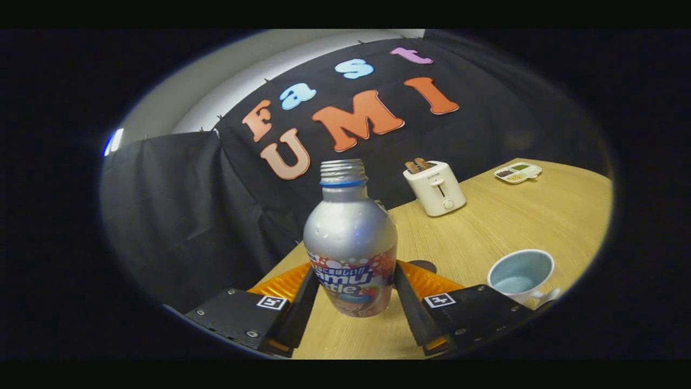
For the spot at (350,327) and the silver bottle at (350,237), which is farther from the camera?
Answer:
The spot at (350,327) is the farther one.
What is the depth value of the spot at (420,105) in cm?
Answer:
Looks like 64.5 cm.
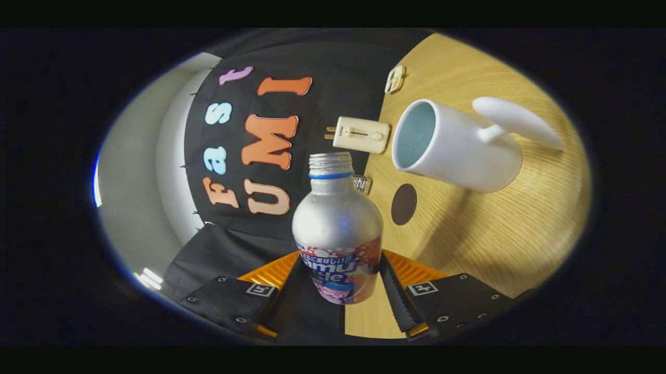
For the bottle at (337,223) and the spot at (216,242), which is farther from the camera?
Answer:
The spot at (216,242) is the farther one.
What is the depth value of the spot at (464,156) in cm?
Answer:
Looks like 8.2 cm.
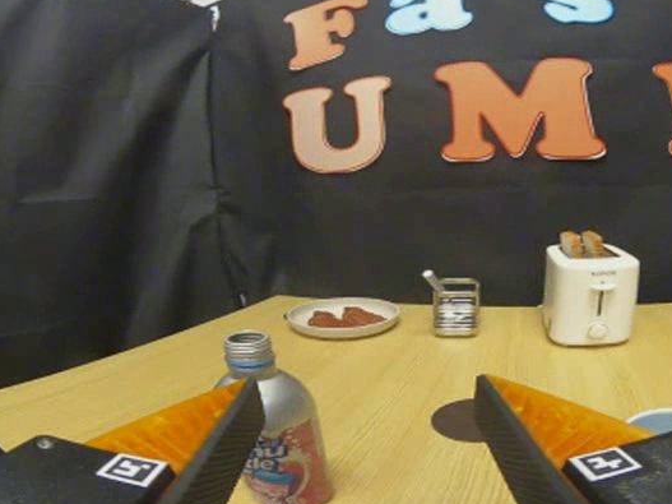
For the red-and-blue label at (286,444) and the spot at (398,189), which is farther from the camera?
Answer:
The spot at (398,189) is the farther one.
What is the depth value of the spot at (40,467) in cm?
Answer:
Looks like 6.3 cm.
